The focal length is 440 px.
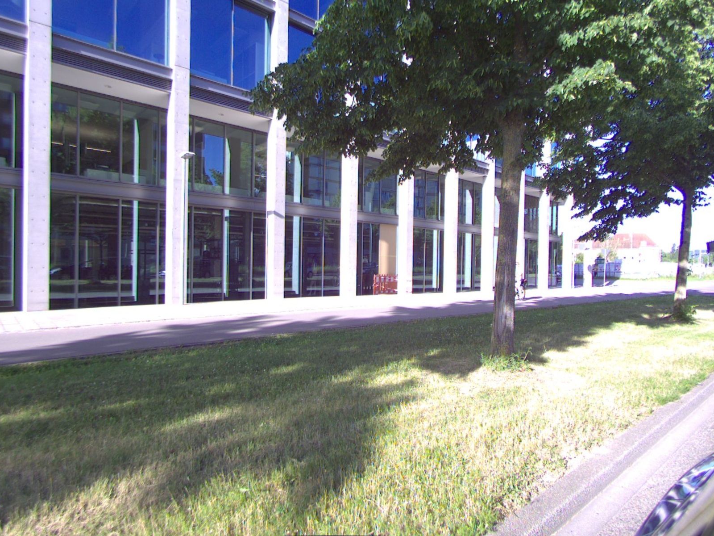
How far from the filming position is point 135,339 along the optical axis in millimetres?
8035

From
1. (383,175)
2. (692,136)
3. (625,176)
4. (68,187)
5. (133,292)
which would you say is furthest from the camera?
(133,292)

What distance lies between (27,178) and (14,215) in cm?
218

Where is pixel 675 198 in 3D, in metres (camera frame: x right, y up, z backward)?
(11.09, 2.32, -16.04)

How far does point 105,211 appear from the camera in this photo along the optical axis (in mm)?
23875

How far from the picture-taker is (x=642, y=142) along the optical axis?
11805 mm

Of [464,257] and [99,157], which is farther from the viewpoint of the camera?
[464,257]

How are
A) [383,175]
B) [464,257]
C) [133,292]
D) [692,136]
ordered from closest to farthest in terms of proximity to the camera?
[383,175] → [692,136] → [133,292] → [464,257]

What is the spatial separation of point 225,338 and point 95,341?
2.27 meters

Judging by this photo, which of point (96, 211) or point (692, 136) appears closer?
point (692, 136)

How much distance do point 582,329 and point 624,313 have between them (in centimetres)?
512

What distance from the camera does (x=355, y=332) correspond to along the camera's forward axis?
32.0 ft

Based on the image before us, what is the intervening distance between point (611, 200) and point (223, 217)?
47.5ft

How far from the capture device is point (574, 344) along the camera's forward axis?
8274mm

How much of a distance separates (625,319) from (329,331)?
346 inches

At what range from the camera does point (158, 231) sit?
15.2 metres

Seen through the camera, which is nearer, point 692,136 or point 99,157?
point 692,136

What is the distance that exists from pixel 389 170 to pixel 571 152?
8501mm

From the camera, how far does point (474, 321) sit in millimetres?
11278

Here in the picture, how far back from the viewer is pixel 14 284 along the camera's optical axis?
13600 millimetres

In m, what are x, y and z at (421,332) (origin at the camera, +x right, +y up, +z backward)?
(1.37, -1.32, -9.57)

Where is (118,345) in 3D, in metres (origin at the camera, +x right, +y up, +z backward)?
(-4.17, -1.29, -7.55)

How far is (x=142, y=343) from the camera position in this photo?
7.71 metres
